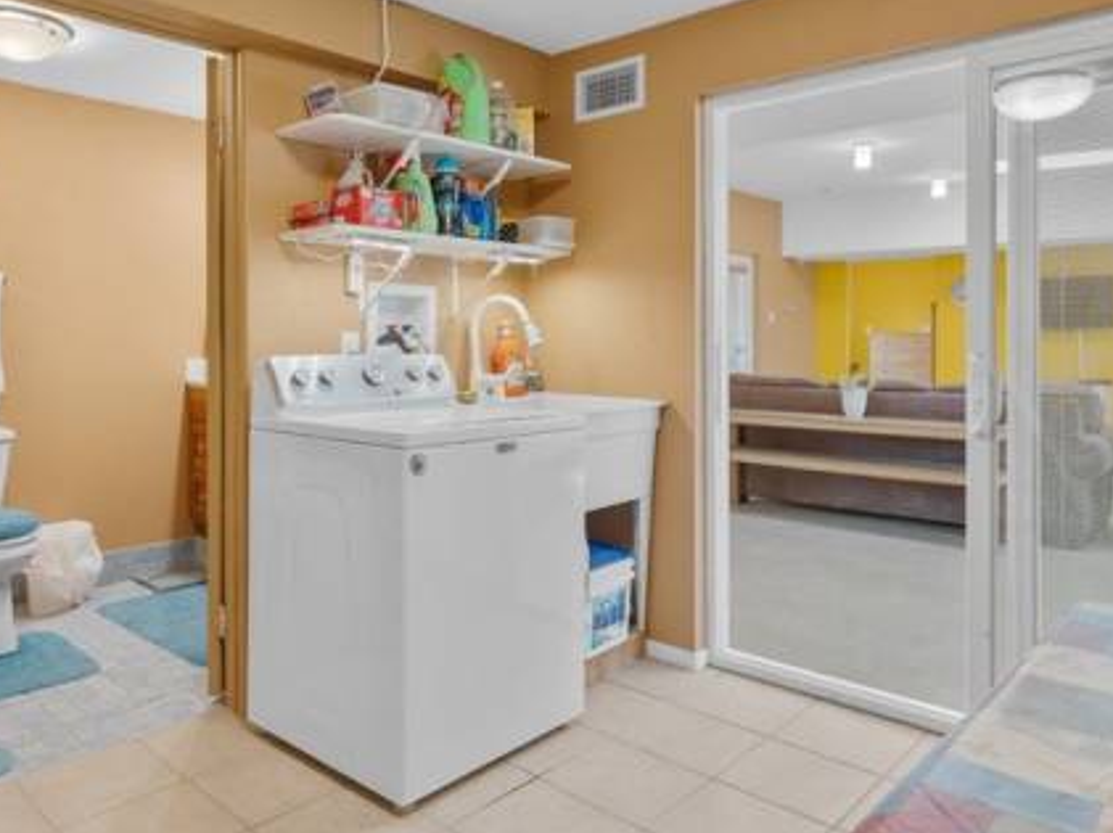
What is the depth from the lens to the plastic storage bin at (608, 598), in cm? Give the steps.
Edge pixels: (606, 542), (606, 653)
True size across the view ~ 38.4 cm
Size in pixels = 653 - 542 = 111 px
Focal length ~ 850 px
Distance from the camera = focal length * true size / size in pixels = 850 * 38.4 / 111 = 294.1 cm
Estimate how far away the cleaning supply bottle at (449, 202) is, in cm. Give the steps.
Edge pixels: (447, 157), (449, 234)
True size across the view ~ 26.4 cm
Size in pixels = sqrt((449 - 447)**2 + (234 - 157)**2) = 77 px
Distance from the camera = focal length * true size / size in pixels = 850 * 26.4 / 77 = 291.4 cm
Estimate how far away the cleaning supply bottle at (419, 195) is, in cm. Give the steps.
Edge pixels: (409, 158), (430, 233)
True size across the view ~ 25.3 cm
Size in pixels = sqrt((430 - 409)**2 + (233 - 158)**2) = 78 px
Distance from the camera = focal length * true size / size in pixels = 850 * 25.3 / 78 = 275.7 cm
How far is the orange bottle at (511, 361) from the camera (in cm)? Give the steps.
Edge pixels: (505, 324), (509, 398)
True size across the view ~ 28.5 cm
Size in pixels = sqrt((509 - 505)**2 + (398 - 324)**2) = 74 px
Distance from the camera = focal length * true size / size in pixels = 850 * 28.5 / 74 = 327.4 cm
